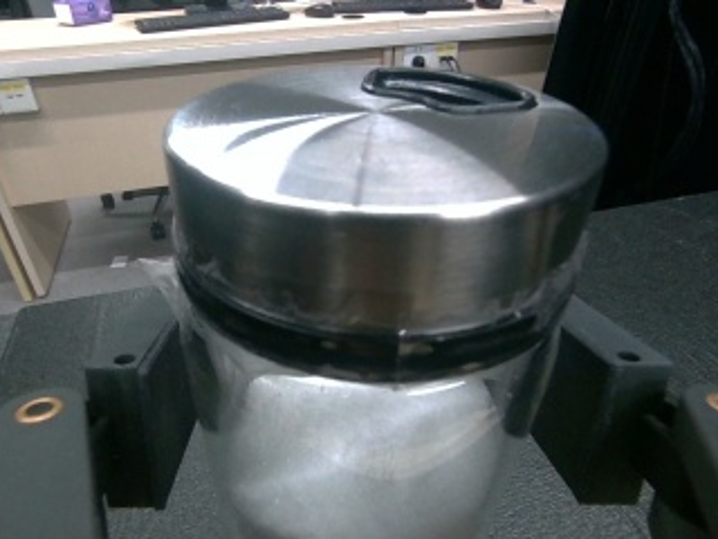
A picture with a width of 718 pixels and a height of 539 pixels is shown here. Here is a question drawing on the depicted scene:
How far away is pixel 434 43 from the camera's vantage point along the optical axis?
1420 mm

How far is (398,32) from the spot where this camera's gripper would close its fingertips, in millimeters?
1422

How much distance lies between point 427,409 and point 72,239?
1.981 m

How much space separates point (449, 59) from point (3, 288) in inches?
61.91

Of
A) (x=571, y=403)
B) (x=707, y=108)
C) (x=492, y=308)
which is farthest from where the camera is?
(x=707, y=108)

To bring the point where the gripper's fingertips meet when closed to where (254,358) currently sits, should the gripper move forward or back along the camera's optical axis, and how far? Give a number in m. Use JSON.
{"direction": "back", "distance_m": 0.052}

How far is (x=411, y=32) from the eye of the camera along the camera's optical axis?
137.5 centimetres

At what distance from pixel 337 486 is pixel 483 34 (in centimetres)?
161.0

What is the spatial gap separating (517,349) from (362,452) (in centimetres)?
2.4

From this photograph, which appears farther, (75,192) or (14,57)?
(75,192)

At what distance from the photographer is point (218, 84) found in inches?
51.39

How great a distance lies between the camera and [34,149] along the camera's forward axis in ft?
4.005

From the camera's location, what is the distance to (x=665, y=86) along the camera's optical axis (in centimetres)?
128.5

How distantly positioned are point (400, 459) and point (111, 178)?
4.894 feet

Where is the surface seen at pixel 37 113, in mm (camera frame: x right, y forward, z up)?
(-834, 1177, 405)

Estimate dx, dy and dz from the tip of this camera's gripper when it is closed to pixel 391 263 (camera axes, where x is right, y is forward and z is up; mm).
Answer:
(4, -62, 7)

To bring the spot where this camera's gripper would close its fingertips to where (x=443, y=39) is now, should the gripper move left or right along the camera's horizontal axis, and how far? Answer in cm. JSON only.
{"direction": "right", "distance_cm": 23.9}

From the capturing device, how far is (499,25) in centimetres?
146.6

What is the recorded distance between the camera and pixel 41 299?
4.698ft

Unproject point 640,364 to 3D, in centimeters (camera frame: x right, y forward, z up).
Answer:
(4.0, 7.4, -1.4)

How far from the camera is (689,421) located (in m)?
0.066

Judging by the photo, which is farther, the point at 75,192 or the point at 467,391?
the point at 75,192

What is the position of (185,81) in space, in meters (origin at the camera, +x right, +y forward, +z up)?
(-0.470, 1.269, 0.507)

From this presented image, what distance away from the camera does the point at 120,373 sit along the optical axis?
0.216 ft

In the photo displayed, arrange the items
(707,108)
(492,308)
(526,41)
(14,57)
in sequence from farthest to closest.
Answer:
1. (526,41)
2. (707,108)
3. (14,57)
4. (492,308)

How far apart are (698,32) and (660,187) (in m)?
0.395

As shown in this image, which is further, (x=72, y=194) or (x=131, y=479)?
(x=72, y=194)
